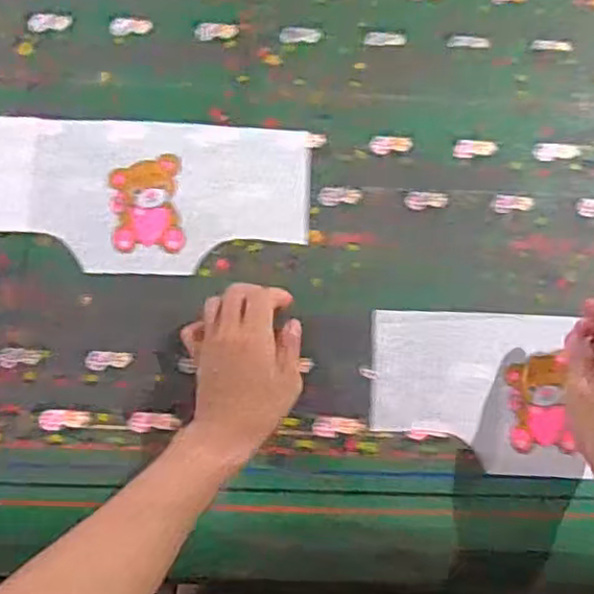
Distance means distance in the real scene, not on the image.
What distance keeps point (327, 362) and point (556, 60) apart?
0.36 meters

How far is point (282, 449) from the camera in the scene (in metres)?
0.56

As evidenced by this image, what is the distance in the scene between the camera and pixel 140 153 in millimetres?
619

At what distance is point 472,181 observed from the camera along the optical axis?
0.62m

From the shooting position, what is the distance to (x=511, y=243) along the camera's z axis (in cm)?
60.6

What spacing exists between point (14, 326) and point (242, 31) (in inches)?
13.09

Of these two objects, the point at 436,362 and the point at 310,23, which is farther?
the point at 310,23

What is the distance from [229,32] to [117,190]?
179mm

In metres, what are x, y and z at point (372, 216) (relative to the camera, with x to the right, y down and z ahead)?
(0.067, -0.068, 0.613)

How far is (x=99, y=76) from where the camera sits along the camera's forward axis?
25.11 inches

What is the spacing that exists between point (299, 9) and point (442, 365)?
0.35 meters

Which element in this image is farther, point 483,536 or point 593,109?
point 593,109

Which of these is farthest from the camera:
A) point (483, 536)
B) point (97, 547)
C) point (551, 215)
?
point (551, 215)

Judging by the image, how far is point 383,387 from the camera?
22.49 inches

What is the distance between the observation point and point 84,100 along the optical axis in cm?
63.2

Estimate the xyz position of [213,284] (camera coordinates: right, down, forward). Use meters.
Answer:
(-0.071, -0.008, 0.589)

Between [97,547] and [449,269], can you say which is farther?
[449,269]

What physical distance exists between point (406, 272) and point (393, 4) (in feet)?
0.84

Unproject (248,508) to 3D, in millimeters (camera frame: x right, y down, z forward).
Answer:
(-40, 177, 549)

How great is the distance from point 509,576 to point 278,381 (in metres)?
0.26

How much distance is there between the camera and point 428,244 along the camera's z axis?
1.984 ft

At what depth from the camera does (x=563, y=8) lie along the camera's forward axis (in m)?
0.66

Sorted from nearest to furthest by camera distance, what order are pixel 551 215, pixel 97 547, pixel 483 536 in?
pixel 97 547 → pixel 483 536 → pixel 551 215
